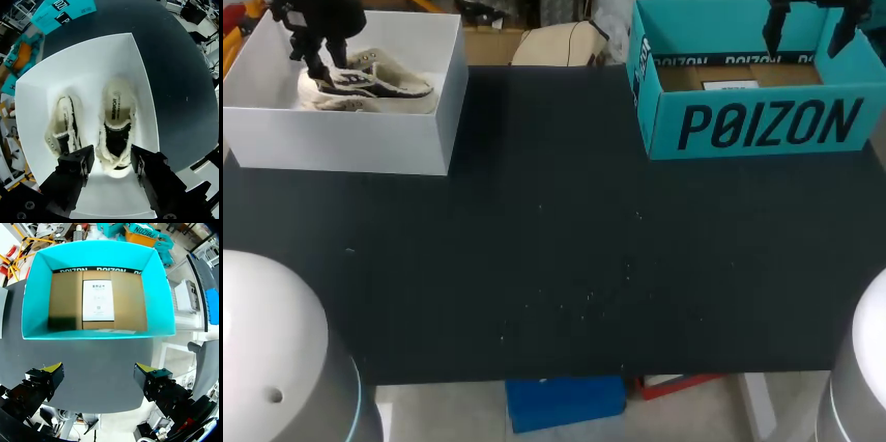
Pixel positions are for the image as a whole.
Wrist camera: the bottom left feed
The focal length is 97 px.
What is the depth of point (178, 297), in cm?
94.2
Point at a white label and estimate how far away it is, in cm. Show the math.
Location: (98, 300)
Edges: (83, 300), (113, 300)
Apparent size = 113 − 83 = 30 px
Physical size ≈ 11.2 cm
Depth = focal length × physical size ÷ apparent size = 97 × 11.2 ÷ 30 = 36.2 cm
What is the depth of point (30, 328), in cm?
22.3
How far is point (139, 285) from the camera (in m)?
0.341
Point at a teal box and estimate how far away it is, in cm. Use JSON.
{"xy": [35, 291], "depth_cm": 23.7}
